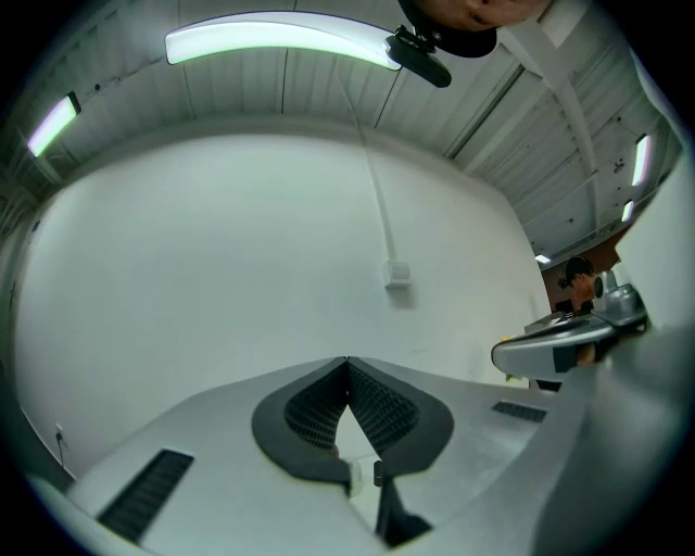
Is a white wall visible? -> yes
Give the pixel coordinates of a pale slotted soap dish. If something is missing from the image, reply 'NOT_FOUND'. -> NOT_FOUND
